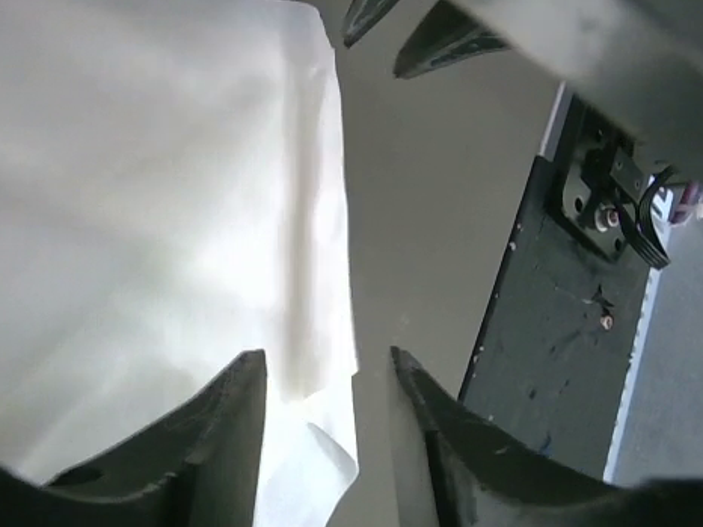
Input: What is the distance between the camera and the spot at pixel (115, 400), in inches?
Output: About 6.3 in from the camera.
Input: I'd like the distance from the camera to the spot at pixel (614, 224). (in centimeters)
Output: Its depth is about 30.4 cm.
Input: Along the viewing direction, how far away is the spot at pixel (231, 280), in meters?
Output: Maybe 0.184 m.
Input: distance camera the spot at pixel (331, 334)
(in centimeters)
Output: Approximately 20.8 cm.
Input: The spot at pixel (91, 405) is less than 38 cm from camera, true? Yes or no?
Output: Yes
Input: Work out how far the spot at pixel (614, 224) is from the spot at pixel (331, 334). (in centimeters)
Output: It's about 17.6 cm.
